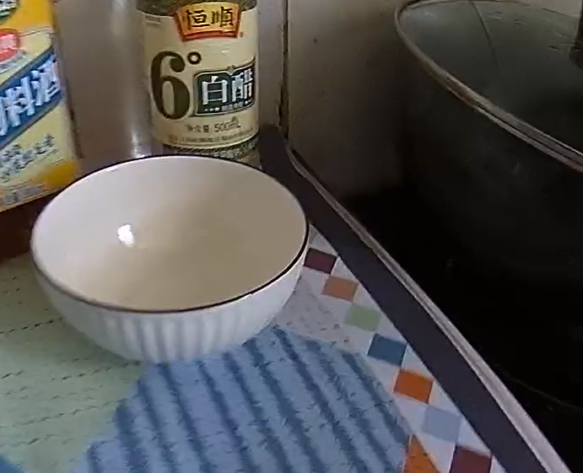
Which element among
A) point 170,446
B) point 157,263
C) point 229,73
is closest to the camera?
point 170,446

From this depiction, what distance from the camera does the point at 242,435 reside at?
24.3 centimetres

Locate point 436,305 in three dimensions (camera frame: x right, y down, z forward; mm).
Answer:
(81, 36, 342)

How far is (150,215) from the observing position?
0.303 metres

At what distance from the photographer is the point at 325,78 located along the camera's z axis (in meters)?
0.446

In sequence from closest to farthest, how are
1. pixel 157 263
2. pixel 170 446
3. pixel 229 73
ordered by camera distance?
pixel 170 446
pixel 157 263
pixel 229 73

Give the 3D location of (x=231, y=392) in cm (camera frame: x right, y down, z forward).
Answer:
(-2.5, 6.7, 26.3)

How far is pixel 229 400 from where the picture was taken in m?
0.259

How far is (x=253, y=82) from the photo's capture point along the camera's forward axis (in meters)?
0.344

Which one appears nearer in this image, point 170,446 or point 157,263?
point 170,446

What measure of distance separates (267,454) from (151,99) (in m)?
0.204

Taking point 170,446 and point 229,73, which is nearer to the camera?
point 170,446

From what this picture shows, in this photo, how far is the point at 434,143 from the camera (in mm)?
335

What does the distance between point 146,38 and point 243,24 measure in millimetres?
52

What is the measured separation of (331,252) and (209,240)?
81 mm

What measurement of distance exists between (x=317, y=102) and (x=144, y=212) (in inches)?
7.74

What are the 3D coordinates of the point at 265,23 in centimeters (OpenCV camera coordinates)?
(-1.2, -14.3, 40.6)

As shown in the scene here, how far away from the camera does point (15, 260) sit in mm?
328

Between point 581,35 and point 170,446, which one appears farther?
point 581,35

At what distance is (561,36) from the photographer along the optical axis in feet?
1.192

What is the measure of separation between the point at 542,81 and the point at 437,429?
18.8cm

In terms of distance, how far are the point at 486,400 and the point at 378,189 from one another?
0.262 m

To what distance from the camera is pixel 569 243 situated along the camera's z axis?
0.282 metres
